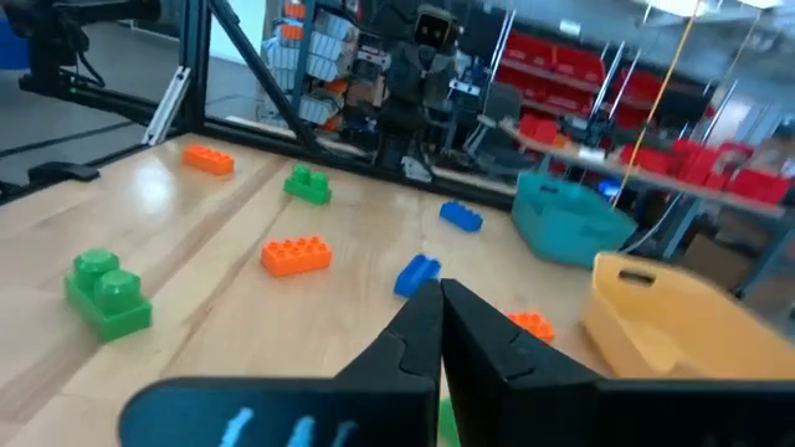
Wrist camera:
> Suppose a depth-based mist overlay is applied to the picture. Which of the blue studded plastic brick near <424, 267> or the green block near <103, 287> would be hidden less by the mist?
The green block
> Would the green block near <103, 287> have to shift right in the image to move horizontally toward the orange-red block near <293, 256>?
Yes
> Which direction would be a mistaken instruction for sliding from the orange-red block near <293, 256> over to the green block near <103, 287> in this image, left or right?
Right
